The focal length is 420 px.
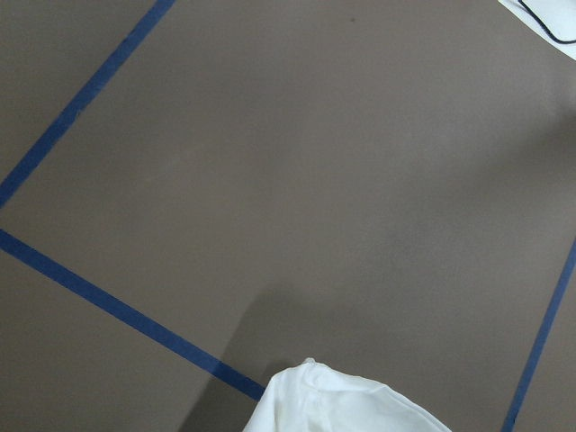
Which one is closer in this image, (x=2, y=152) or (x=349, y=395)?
(x=2, y=152)

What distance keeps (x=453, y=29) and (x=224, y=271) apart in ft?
0.952

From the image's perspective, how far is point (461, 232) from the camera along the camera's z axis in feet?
1.120

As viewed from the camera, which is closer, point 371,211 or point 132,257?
point 132,257

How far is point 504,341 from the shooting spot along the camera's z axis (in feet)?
1.106

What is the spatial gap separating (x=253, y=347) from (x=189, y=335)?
44 mm

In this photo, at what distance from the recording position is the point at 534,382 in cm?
33.9

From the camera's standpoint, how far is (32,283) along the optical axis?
0.256 m

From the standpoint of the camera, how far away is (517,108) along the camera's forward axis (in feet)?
1.232

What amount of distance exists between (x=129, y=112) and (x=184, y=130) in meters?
0.038

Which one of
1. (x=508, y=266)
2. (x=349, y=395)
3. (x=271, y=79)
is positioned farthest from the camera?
(x=508, y=266)

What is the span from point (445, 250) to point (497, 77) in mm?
169

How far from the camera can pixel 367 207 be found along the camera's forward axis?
0.322 meters

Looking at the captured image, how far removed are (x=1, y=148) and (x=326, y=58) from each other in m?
0.237

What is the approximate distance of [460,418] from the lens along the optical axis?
31.6cm

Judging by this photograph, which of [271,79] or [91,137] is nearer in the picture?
[91,137]

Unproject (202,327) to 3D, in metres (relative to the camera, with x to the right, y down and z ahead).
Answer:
(-0.057, 0.072, 0.278)

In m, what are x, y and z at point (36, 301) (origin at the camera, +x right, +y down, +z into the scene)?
(-0.154, 0.051, 0.255)

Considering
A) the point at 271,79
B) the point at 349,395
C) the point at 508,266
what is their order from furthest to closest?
the point at 508,266, the point at 271,79, the point at 349,395

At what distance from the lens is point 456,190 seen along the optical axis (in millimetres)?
346

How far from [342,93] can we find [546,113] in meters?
0.202

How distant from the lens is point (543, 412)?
1.106ft

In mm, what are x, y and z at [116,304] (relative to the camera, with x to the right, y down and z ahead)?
(-109, 55, 266)
